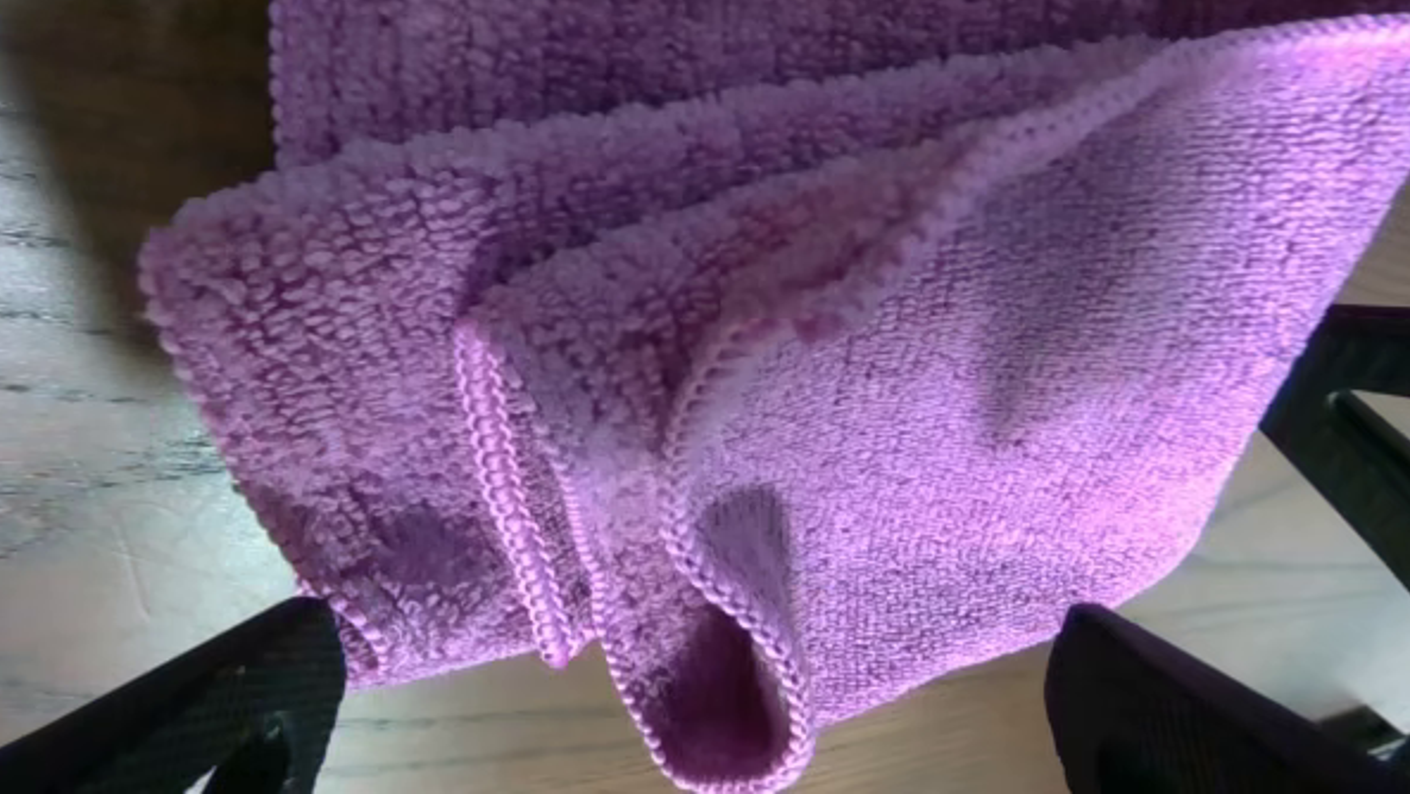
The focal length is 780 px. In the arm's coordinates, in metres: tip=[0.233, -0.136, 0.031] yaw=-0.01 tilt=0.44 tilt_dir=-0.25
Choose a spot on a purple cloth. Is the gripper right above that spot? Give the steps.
Purple cloth: pixel (536, 381)
Going straight down, the gripper lands at: (569, 432)
Error right in the picture ≈ -0.011 m
Error up in the picture ≈ 0.034 m
Picture right, in the arm's axes = (cos(yaw), sin(yaw)) = (cos(-0.01), sin(-0.01)) = (1.000, -0.010)
Picture up, in the arm's axes = (-sin(yaw), cos(yaw)) = (0.010, 1.000)
Move = error right × picture right + error up × picture up = -0.011 × (1.000, -0.010) + 0.034 × (0.010, 1.000) = (-0.011, 0.034) m
Target = tip + move = (0.233, -0.136) + (-0.011, 0.034) = (0.222, -0.102) m
Length of the move = √((-0.011)² + 0.034²) = 0.036 m
Lined up (within 0.02 m)? 0.036 ≥ 0.02, so no
